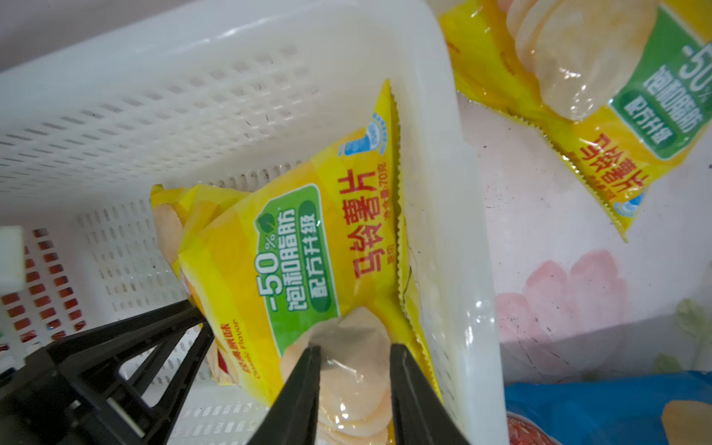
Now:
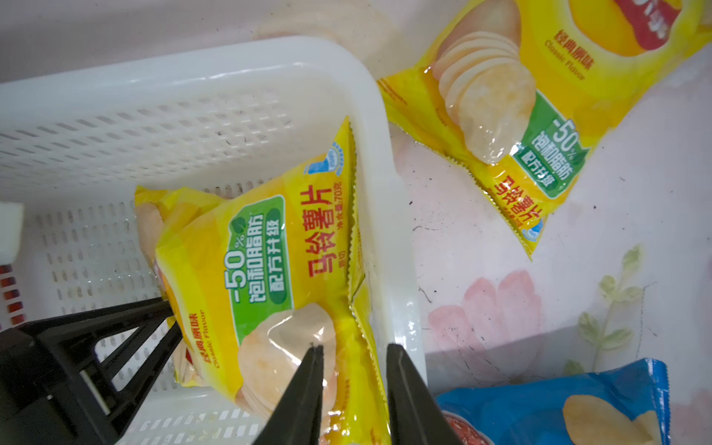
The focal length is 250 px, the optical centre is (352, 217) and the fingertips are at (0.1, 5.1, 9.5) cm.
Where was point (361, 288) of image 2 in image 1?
[411, 285]
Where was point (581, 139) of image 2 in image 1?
out of view
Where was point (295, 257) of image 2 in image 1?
[337, 256]
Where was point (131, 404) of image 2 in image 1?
[166, 421]
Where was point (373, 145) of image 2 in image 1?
[430, 108]
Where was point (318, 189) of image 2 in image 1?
[360, 174]
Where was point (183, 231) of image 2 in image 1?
[204, 233]
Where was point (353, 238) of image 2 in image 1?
[400, 229]
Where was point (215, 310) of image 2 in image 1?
[249, 319]
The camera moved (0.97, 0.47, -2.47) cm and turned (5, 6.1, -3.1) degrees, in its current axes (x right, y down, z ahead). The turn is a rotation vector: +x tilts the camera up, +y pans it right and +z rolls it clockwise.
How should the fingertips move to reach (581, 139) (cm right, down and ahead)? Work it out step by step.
In image 1: out of view, so can't triangulate
Estimated depth: about 15.5 cm
Right of the camera: about 14.3 cm
Down from the camera: about -4.5 cm
From the fingertips = (right, down, depth) - fingertips = (14.3, -4.5, 15.5) - (0.1, 5.1, 9.5) = (14.2, -9.6, 6.0) cm
Between the fingers? no
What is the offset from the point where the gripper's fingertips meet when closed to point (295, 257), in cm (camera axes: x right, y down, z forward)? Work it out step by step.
In image 1: (337, 256)
Lens distortion: small
Corrected for the turn = (337, 256) rotated by (-5, -6.1, 3.1) degrees = (307, 278)
Disparity in y = 278 - 257 = 21 px
Pixels from centre = 278 - 217 = 61 px
Depth = (focal length * move down - pixels from centre * move ahead) / disparity = (250 * 0.47 - 61 * (-2.47)) / 21 = (117.5 - (-150.67)) / 21 = 268.17 / 21 = 12.8 cm
Right of the camera = (x - centre x) * depth / focal length = (295 - 352) * 12.8 / 250 = -2.9 cm
Down from the camera = (y - centre y) * depth / focal length = (257 - 217) * 12.8 / 250 = 2.0 cm
From the fingertips = (right, down, depth) - fingertips = (-2.9, 2.0, 12.8) - (0.1, 5.1, 9.5) = (-3.0, -3.1, 3.3) cm
Between the fingers? no
